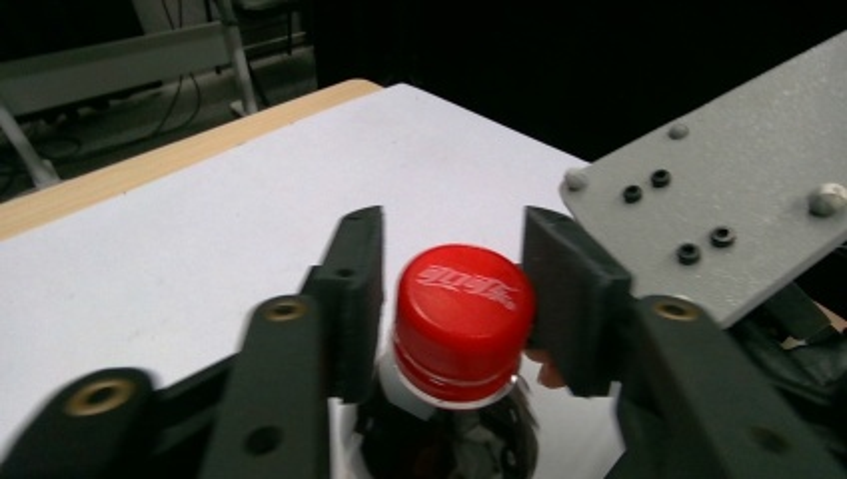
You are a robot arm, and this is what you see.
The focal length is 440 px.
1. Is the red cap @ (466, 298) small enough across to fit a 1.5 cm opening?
no
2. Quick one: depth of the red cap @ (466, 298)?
4 in
